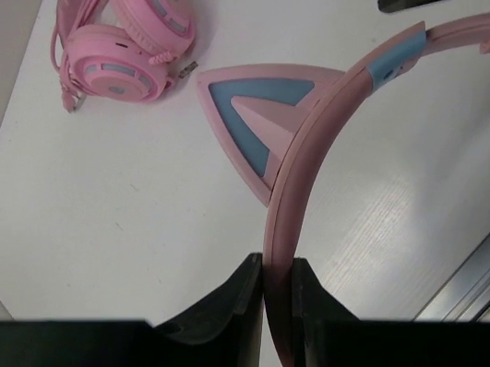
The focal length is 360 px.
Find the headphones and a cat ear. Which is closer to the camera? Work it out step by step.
Headphones: pixel (119, 64), depth ≈ 38.4 cm
Cat ear: pixel (256, 105), depth ≈ 12.9 cm
Compare the depths: 12.9 < 38.4
Closer: cat ear
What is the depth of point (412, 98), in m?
0.345
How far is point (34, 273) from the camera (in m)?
0.609
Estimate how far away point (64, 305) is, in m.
0.583
